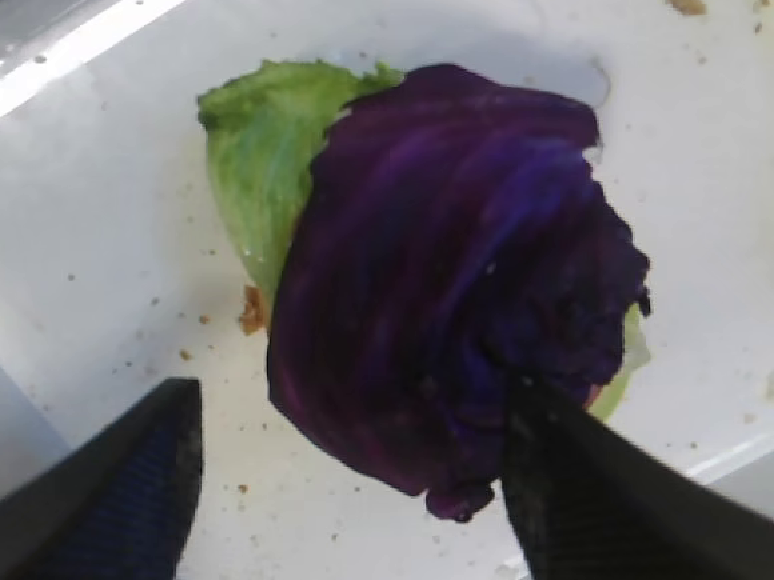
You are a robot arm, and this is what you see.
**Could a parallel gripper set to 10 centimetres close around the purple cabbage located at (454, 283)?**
yes

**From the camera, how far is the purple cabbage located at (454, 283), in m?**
I'd say 0.13 metres.

